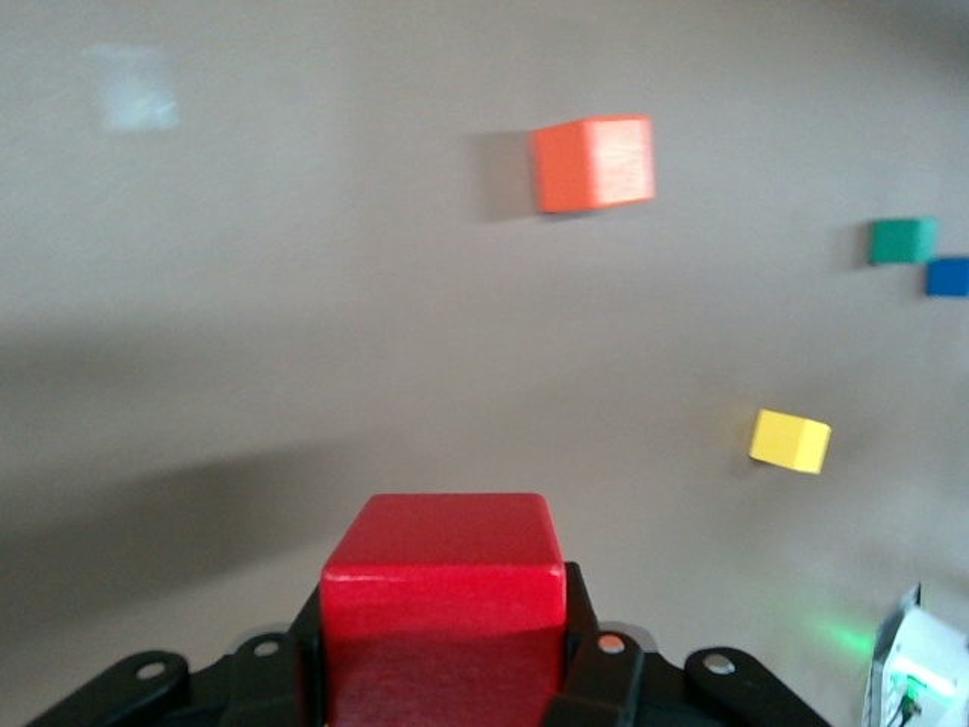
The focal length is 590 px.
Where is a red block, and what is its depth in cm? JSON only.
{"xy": [442, 586], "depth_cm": 11.4}
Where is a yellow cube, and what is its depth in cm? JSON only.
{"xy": [789, 439], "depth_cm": 56.0}
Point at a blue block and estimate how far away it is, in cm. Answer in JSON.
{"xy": [947, 279], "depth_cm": 79.6}
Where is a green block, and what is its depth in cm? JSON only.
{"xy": [900, 241], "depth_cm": 65.8}
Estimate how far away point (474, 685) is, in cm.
11.5
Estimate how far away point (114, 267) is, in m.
0.24
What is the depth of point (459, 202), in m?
0.33
